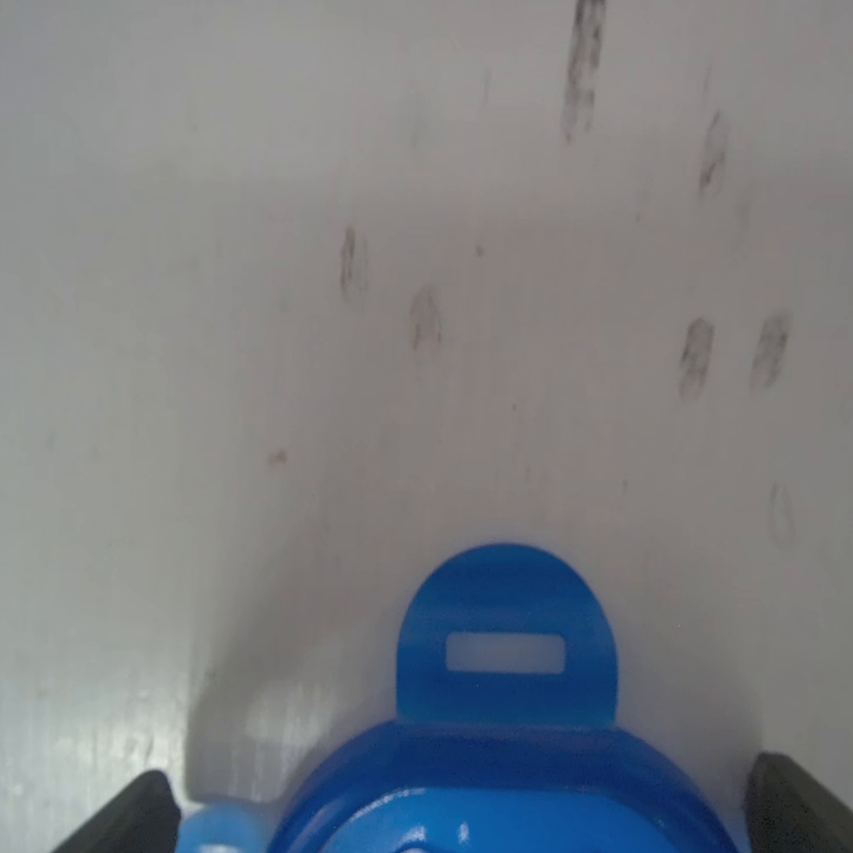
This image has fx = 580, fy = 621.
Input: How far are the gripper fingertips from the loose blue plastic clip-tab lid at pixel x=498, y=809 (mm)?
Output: approximately 16mm
